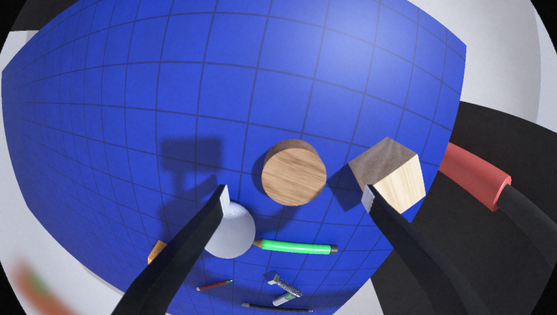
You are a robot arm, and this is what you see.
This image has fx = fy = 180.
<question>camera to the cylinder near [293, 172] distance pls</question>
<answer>0.143 meters</answer>
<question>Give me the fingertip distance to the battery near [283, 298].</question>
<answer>0.255 meters</answer>
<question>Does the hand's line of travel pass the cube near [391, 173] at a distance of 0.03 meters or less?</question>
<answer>no</answer>
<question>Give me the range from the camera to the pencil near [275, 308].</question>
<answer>0.280 meters</answer>
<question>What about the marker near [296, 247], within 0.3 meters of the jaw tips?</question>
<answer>yes</answer>
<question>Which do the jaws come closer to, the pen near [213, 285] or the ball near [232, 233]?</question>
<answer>the ball</answer>
